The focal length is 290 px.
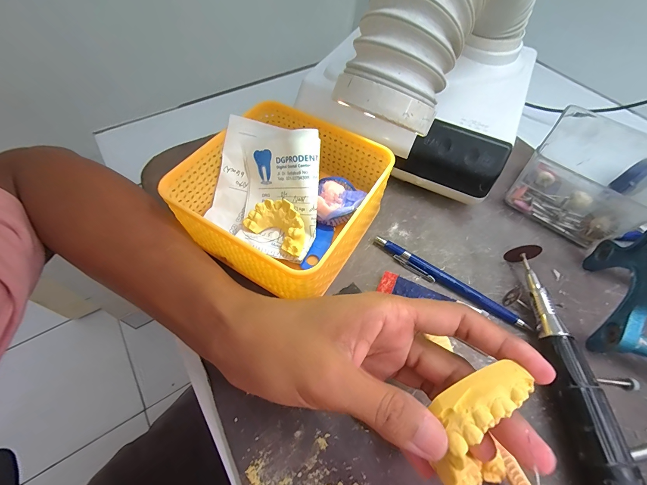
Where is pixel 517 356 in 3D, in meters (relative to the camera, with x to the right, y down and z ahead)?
(0.091, 0.053, 0.138)

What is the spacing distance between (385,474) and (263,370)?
0.357 ft

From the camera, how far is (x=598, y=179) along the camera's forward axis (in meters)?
0.30

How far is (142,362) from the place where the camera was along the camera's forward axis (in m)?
0.98

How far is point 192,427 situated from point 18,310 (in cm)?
33.3

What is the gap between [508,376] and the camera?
132 millimetres

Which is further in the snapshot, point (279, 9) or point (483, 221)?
point (279, 9)

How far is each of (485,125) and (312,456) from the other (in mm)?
274

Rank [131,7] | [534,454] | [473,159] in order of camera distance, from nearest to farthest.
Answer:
[534,454], [131,7], [473,159]

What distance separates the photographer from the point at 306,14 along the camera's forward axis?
519mm

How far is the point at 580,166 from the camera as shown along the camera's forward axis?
298mm

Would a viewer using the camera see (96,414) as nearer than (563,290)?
No

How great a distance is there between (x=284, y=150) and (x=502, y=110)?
194mm

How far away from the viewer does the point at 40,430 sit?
2.709 ft

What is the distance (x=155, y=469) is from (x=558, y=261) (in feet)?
1.82

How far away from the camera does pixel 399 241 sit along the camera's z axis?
0.26 metres

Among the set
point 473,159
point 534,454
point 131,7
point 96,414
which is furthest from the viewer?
point 96,414

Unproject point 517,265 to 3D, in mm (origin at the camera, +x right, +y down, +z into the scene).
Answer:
(165, 19, 251)

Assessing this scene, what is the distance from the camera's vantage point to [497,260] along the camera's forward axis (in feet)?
0.83

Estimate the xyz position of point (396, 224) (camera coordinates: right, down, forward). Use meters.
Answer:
(0.067, -0.017, 0.271)

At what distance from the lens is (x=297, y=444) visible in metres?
0.18

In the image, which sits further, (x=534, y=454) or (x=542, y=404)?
(x=542, y=404)

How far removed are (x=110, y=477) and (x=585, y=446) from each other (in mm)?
541
